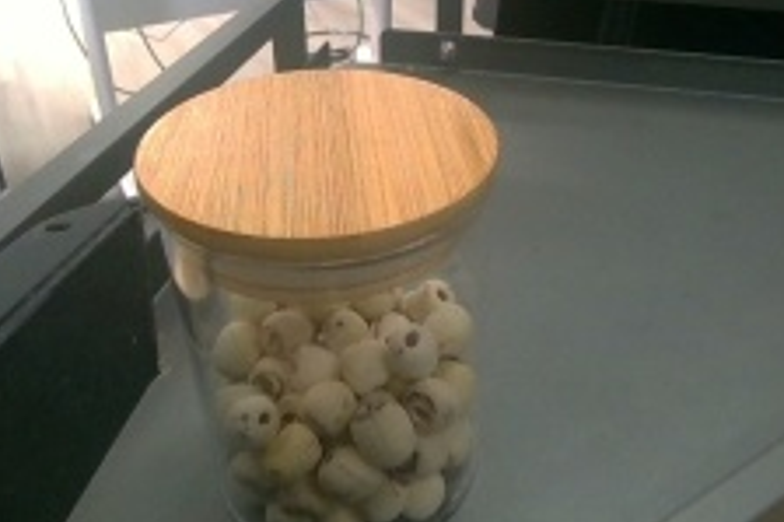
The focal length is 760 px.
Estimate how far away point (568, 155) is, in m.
0.314
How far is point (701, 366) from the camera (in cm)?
21.2
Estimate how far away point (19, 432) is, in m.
0.066
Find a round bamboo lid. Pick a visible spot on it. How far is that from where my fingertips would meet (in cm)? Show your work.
Where the fingertips would meet: at (484, 236), depth ≈ 11.4 cm
Round bamboo lid: at (313, 166), depth ≈ 13.3 cm
Forward = object depth − fingertip depth = 13.3 − 11.4 = 1.9 cm
Right of the fingertips ≈ -2.8 cm
Down from the fingertips ≈ -1.1 cm
Total distance = √(forward² + right² + down²) = √(1.9² + (-2.8)² + (-1.1)²) = 3.6 cm
